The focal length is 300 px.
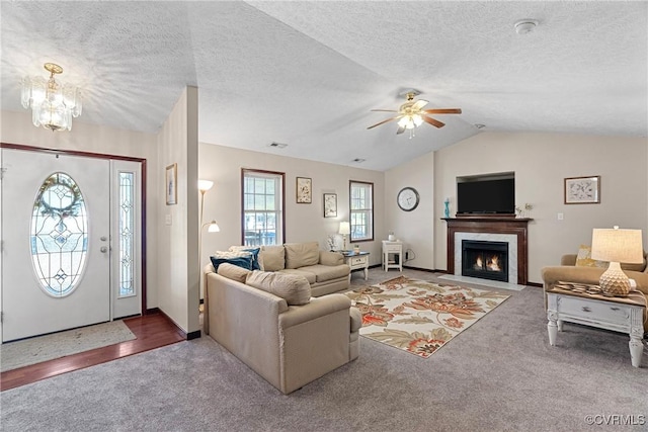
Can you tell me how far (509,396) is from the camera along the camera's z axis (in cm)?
226

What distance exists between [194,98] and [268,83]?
2.74 ft

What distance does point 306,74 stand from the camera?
10.7 feet

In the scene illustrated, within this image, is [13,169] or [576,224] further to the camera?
[576,224]

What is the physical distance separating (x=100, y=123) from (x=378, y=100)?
356 cm

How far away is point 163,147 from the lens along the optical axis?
402 cm

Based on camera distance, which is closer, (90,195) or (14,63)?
(14,63)

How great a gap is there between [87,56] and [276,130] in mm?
2438

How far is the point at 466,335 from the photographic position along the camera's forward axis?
3.39 metres

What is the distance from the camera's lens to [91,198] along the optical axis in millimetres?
3754

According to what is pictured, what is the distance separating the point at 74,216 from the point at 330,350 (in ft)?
11.3

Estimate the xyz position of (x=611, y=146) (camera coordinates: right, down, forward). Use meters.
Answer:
(4.64, -1.13, 4.89)

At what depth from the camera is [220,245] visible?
4844 millimetres

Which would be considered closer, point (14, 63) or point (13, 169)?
point (14, 63)

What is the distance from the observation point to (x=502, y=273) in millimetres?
6043

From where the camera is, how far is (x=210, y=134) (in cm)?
446

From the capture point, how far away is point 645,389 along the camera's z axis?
2332 mm

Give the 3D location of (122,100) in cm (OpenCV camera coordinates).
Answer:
(-224, -128, 334)

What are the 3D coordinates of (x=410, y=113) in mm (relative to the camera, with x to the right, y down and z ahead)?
(1027, -1214, 3584)

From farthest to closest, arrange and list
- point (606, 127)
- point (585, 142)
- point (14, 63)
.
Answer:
point (585, 142), point (606, 127), point (14, 63)

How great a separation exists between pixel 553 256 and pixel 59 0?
7.18 meters

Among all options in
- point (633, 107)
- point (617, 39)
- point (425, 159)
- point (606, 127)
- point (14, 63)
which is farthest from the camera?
point (425, 159)

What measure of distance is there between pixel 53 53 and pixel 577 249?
24.4ft
